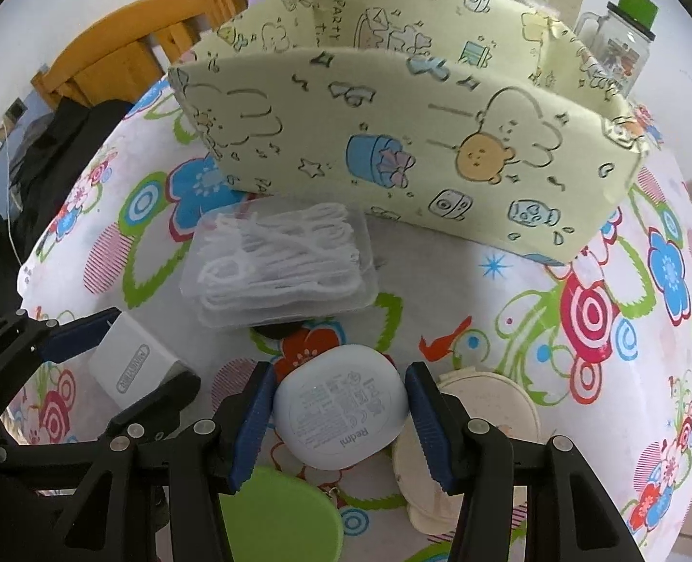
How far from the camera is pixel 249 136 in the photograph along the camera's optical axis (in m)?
0.120

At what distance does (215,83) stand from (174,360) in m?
0.118

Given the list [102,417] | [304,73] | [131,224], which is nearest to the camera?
[304,73]

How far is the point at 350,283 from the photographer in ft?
0.419

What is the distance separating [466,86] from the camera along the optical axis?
0.228 feet

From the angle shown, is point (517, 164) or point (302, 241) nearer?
point (517, 164)

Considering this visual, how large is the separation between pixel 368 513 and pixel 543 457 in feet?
0.299

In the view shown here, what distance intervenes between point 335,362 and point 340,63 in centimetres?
10.3

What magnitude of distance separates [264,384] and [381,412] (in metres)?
0.044

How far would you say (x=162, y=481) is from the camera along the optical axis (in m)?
0.057

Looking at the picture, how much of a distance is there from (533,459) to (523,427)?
0.071 metres

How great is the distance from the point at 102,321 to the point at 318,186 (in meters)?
0.141

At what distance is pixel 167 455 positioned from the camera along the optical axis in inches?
2.42

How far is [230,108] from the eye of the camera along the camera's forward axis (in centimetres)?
10.5

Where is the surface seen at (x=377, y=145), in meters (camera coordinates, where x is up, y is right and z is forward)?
(0.053, 0.012, 0.107)

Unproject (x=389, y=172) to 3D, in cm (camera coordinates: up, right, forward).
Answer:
(4.6, 1.9, 12.0)

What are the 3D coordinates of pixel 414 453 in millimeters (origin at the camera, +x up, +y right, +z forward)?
(-76, 30, 112)

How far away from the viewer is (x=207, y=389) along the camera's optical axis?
13.6 cm

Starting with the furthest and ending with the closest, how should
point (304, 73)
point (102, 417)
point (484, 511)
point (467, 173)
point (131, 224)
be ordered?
1. point (131, 224)
2. point (102, 417)
3. point (467, 173)
4. point (304, 73)
5. point (484, 511)

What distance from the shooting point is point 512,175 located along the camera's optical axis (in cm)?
9.4

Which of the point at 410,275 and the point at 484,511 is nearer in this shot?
the point at 484,511

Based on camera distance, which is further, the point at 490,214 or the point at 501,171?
the point at 490,214

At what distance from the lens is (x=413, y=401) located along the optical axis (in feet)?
0.332
